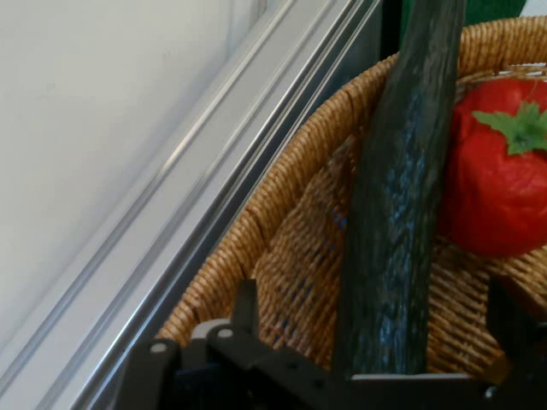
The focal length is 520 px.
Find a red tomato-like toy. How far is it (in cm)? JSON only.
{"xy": [492, 215], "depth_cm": 20.4}
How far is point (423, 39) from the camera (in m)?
0.214
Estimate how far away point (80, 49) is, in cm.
31.6
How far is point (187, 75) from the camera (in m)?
0.413
